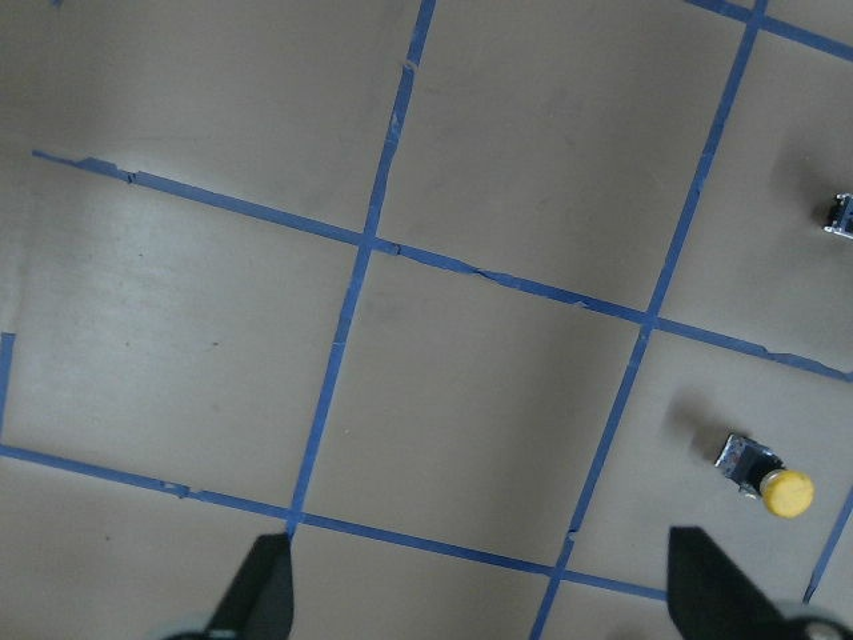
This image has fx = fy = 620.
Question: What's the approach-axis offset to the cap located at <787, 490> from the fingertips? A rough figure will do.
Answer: Approx. 29cm.

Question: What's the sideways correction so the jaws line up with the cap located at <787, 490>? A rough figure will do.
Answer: 25cm to the right.

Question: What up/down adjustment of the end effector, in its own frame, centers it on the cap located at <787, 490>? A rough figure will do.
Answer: 10cm down.

